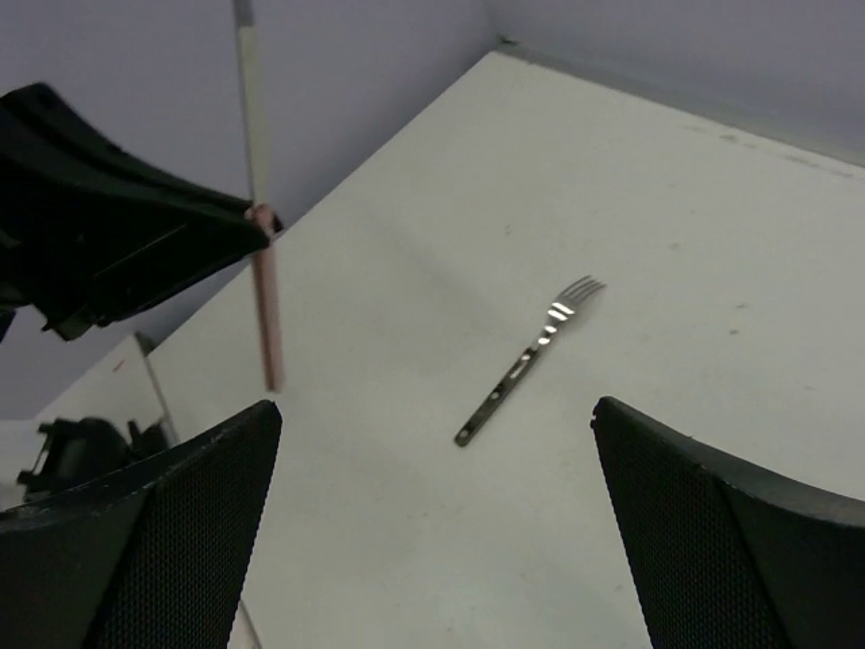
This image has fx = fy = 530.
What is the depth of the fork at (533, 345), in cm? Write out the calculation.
Real span ≈ 20.5 cm
Edge pixels: (456, 435), (591, 279)
Span in pixels = √((591 − 456)² + (435 − 279)²) = 206 px
Distance = focal length × real span ÷ span in pixels = 530 × 20.5 ÷ 206 = 52.7 cm
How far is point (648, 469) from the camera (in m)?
0.111
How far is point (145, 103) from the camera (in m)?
0.637
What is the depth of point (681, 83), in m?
0.627
